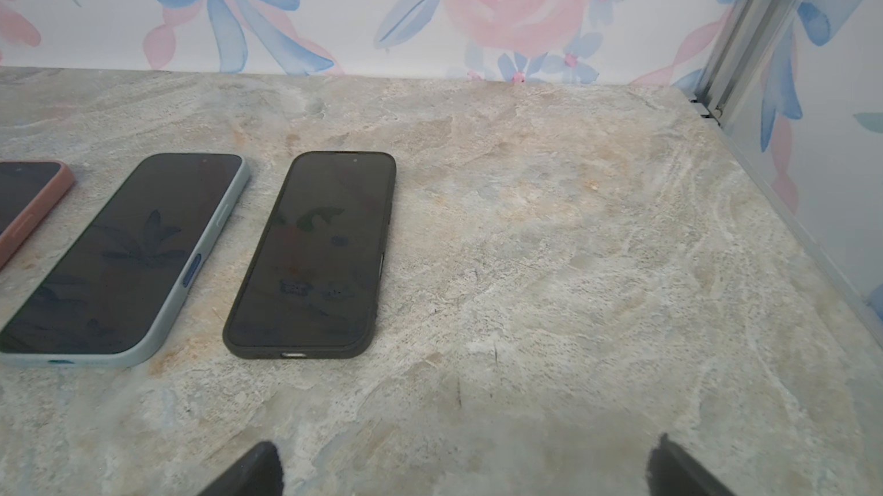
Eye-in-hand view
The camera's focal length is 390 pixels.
How far are the tips of the gripper jaws from the black phone case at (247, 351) in millimetres? A rough figure will do. Spell it out. One hundred forty-four millimetres
